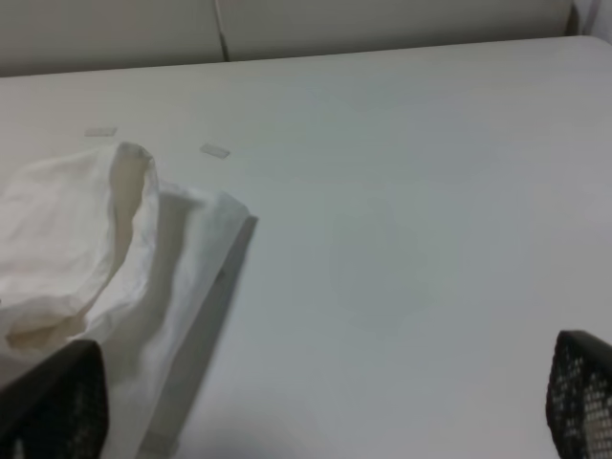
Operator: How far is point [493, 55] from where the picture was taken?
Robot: About 0.60 meters
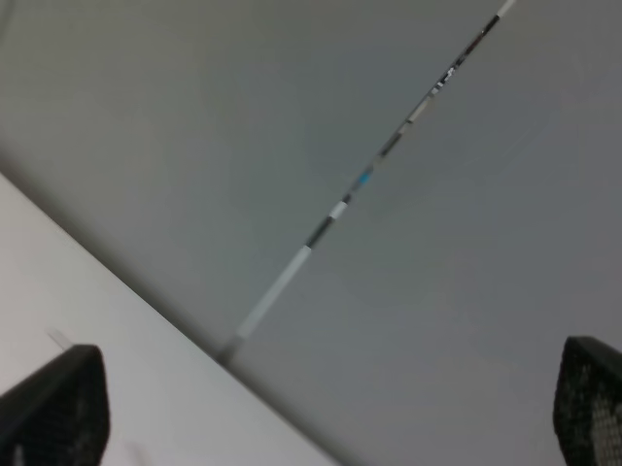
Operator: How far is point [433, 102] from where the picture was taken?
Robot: About 0.47 meters
